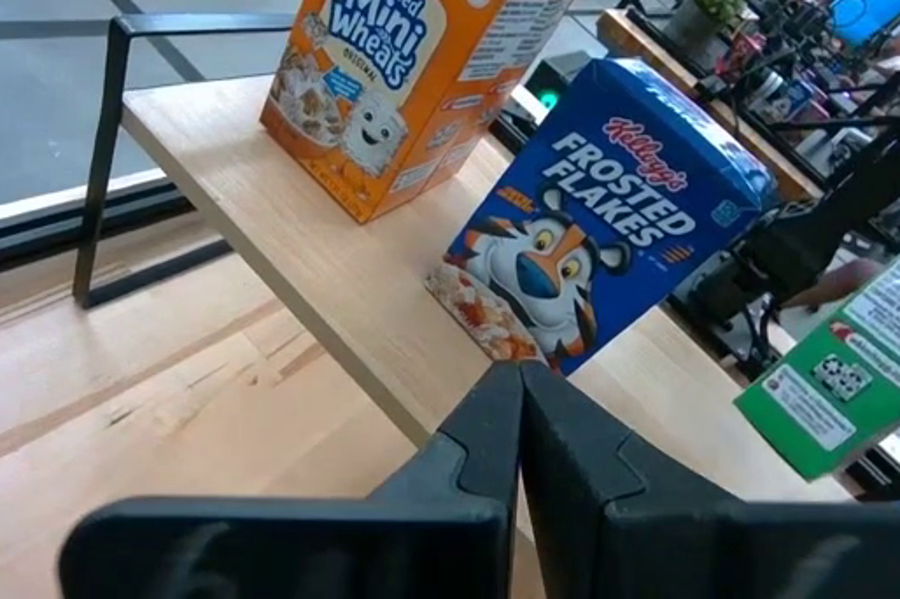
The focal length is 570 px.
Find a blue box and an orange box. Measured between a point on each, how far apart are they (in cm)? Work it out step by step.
Blue box: pixel (608, 214), depth: about 19.8 cm
Orange box: pixel (407, 74), depth: about 21.8 cm
Gap in the image plane: about 9.2 cm
Depth gap = 21.8 - 19.8 = 2.0 cm
Distance = sqrt(gap in the image plane^2 + depth gap^2) = sqrt(9.2^2 + 2.0^2) = 9.4 cm
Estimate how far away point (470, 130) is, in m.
0.273
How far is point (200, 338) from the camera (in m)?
0.353
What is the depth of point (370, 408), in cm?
38.6
